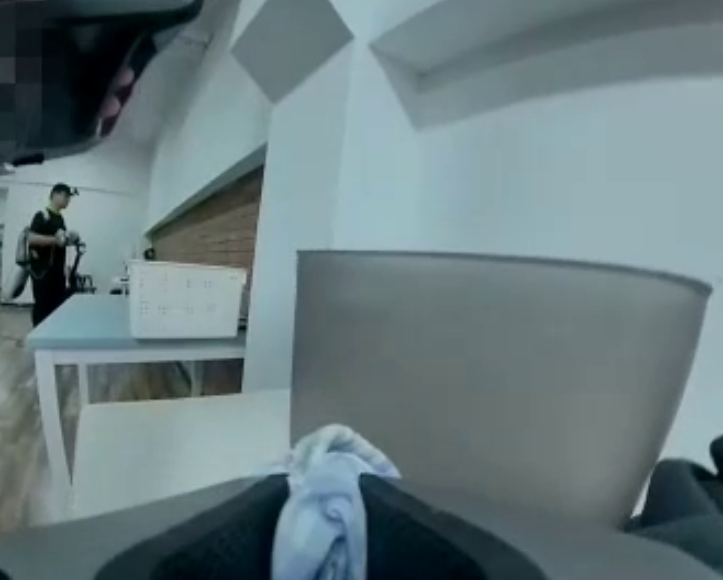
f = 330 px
(1) In terms of distance to the camera, which is greater: the spot at pixel (407, 174) or the spot at pixel (394, 260)?
Options: the spot at pixel (394, 260) | the spot at pixel (407, 174)
Solution: the spot at pixel (407, 174)
(2) In terms of distance to the camera, which is greater: the spot at pixel (585, 148) or the spot at pixel (541, 297)?
Options: the spot at pixel (541, 297) | the spot at pixel (585, 148)
Solution: the spot at pixel (585, 148)
(3) In terms of distance to the camera, which is greater: the spot at pixel (317, 124) or the spot at pixel (143, 137)?
Options: the spot at pixel (143, 137) | the spot at pixel (317, 124)
Solution: the spot at pixel (143, 137)
(4) Estimate the camera's range to the spot at pixel (47, 495).
Options: 10.9 inches | 18.9 inches | 56.8 inches | 32.8 inches
Solution: 32.8 inches
(5) Quick check: how far is the spot at pixel (407, 174) from the spot at pixel (47, 495)?
Options: 67.3 inches | 115.1 inches
Solution: 67.3 inches
(6) I need the actual distance from the spot at pixel (394, 260) to the spot at pixel (585, 148), not the on-screen one.
Options: 16.4 inches | 10.0 inches
Solution: 16.4 inches
